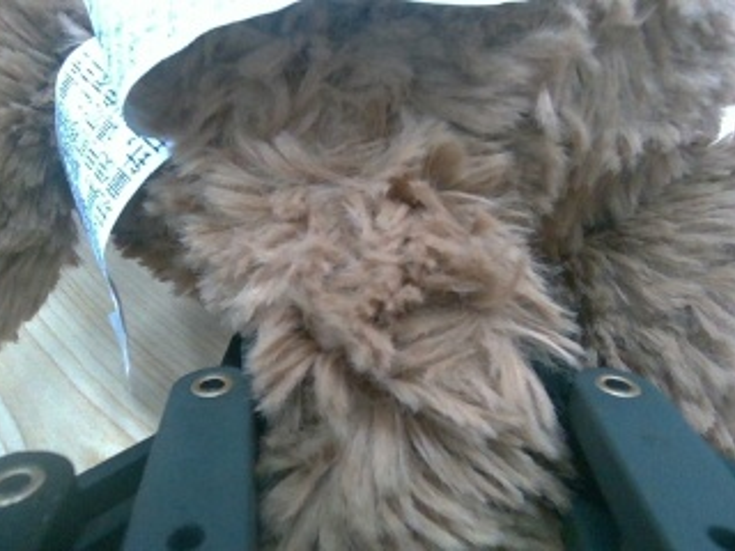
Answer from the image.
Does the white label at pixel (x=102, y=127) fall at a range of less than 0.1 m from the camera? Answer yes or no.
Yes
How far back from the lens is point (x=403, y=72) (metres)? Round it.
It's about 0.08 m away.
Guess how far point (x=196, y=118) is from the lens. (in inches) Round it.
Estimated at 3 in.
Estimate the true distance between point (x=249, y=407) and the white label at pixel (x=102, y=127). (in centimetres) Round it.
Straight line: 6 cm.
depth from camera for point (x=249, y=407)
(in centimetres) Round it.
Roughly 7 cm.
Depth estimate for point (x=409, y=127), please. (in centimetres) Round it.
8 cm, roughly.
